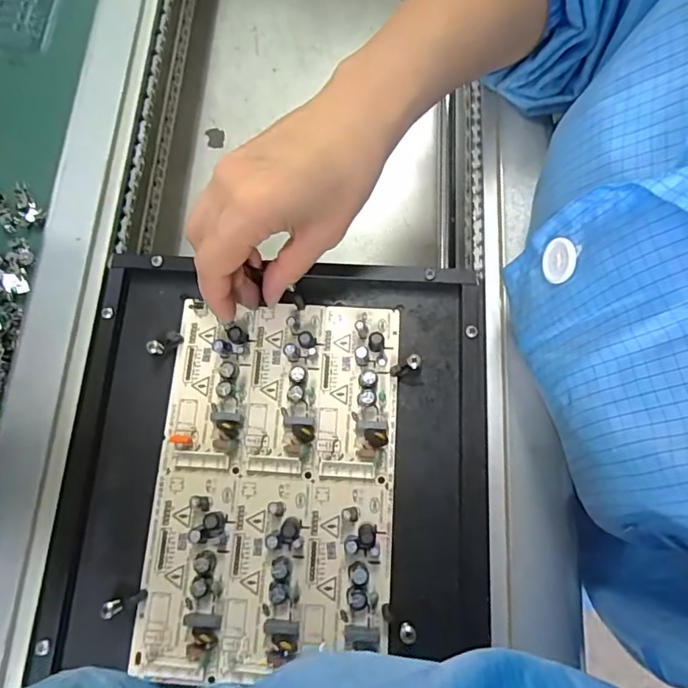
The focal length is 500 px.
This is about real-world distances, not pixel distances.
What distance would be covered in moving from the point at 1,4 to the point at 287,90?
234 mm

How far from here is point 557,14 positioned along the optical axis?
28.1 cm

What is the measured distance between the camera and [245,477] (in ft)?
0.97

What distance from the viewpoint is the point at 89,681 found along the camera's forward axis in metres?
0.16

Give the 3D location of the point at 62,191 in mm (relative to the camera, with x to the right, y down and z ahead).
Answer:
(-188, -102, 330)

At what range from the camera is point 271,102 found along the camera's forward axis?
0.48 metres

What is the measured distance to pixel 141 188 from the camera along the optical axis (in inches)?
13.72

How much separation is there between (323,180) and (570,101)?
18.1 centimetres

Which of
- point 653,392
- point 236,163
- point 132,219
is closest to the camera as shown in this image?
point 653,392

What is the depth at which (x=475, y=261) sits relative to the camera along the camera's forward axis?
13.03 inches

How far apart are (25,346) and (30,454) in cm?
6.5

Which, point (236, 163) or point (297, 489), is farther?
point (297, 489)

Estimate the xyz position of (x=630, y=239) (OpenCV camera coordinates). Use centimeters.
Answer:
(10.7, -3.9, 18.5)

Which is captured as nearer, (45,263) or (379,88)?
(379,88)

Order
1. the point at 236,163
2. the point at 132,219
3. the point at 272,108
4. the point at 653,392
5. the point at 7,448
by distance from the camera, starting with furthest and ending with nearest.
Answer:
the point at 272,108 → the point at 132,219 → the point at 7,448 → the point at 236,163 → the point at 653,392

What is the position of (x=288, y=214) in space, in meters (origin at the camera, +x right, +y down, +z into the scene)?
(-0.027, -0.062, 0.238)

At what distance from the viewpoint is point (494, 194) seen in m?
0.33

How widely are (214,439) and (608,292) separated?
22.0 cm

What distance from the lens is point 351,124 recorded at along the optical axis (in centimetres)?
24.3

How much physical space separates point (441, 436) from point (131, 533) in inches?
7.29

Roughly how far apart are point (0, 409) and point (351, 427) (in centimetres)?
20.9

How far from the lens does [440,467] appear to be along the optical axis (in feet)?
0.97
